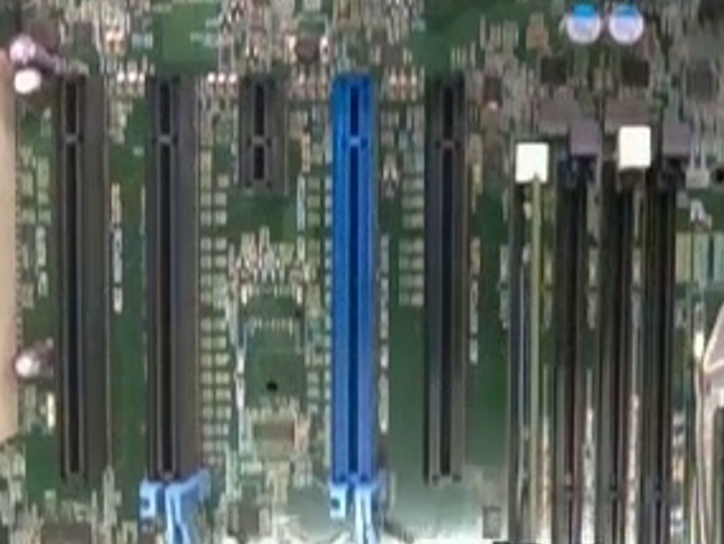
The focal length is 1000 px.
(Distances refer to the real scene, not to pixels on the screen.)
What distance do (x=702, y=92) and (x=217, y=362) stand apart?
0.126m

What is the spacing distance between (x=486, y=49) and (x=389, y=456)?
95 millimetres

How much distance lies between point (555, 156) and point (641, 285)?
0.116ft

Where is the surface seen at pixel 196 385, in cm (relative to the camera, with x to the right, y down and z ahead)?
(-3.7, 2.6, 23.5)

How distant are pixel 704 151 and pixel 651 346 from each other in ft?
0.152

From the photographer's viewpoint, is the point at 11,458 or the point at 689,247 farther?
the point at 11,458

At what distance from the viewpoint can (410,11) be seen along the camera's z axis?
0.741 feet

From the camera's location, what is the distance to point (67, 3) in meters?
0.234

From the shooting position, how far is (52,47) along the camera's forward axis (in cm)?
23.4

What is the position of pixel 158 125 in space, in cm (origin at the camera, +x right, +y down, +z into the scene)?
(-4.3, -3.2, 22.6)

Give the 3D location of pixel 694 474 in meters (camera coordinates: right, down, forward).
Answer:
(0.076, 0.047, 0.222)

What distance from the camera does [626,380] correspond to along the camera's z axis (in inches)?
8.79

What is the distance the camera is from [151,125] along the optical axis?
0.226 meters

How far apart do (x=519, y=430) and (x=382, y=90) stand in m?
0.083

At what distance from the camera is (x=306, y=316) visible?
0.233 meters

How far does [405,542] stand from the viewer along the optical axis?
23.2 centimetres

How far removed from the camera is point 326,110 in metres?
0.229

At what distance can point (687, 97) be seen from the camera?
0.220 metres
